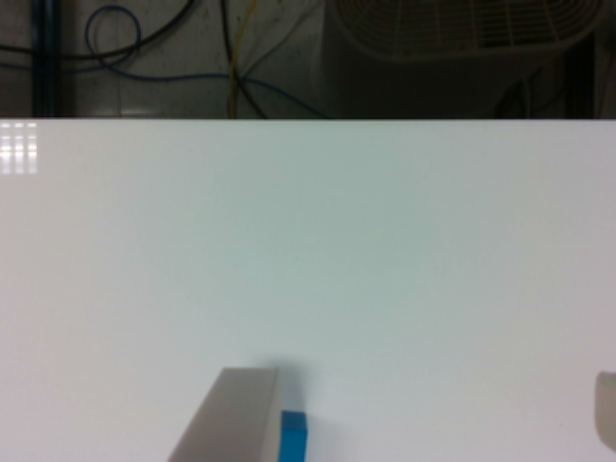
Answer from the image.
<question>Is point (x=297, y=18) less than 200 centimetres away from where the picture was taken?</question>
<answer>yes</answer>
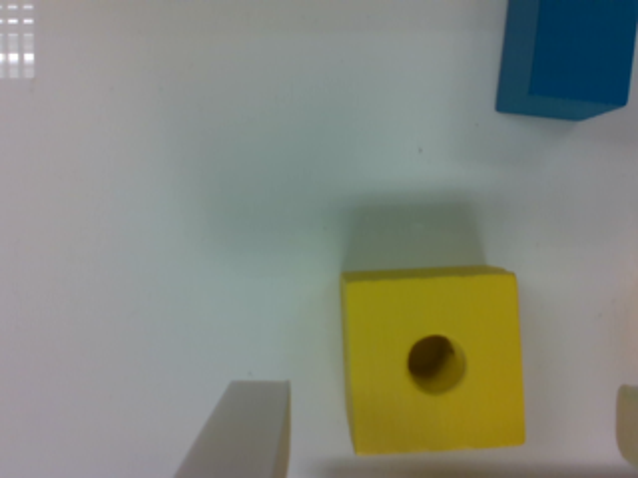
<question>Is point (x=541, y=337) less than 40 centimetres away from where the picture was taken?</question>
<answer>yes</answer>
